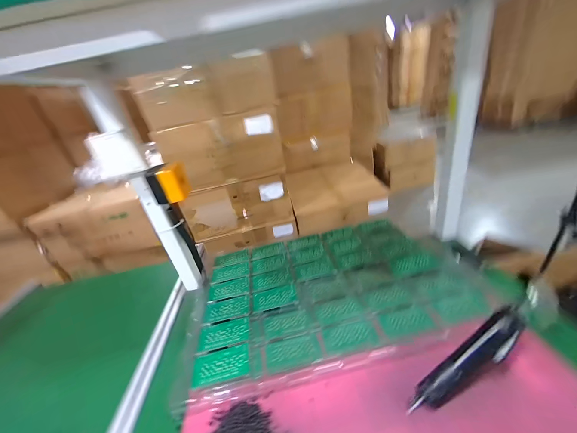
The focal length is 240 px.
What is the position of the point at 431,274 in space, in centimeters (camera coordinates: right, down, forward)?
(33.3, 13.6, 56.8)

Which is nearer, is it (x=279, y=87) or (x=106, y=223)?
(x=106, y=223)

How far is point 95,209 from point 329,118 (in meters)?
1.424

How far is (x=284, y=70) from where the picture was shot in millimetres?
1453

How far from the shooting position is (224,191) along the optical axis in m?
1.140

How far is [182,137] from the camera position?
3.172 feet

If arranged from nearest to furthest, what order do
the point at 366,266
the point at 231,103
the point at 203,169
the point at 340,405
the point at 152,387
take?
the point at 340,405 → the point at 152,387 → the point at 366,266 → the point at 231,103 → the point at 203,169

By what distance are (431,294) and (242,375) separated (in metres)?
0.424

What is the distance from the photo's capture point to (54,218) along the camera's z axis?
111.1 centimetres

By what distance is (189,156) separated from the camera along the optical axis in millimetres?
1012

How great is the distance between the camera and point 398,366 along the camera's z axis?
0.409 metres

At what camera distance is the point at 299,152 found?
1644 mm

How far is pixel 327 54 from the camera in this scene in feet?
4.682

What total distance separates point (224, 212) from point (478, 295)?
3.304 feet

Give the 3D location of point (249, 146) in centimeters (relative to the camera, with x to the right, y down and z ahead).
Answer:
(-16.9, -30.2, 106.0)

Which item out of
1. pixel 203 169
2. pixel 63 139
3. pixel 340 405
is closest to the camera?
pixel 340 405

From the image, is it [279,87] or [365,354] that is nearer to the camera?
[365,354]

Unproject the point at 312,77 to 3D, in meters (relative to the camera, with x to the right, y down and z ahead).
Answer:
(0.150, -0.859, 1.509)

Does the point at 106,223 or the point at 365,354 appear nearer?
the point at 365,354

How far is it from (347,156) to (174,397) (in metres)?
1.670

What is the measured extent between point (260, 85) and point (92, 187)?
4.349 ft

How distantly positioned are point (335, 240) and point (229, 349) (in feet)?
1.379

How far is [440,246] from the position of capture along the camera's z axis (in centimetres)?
64.5
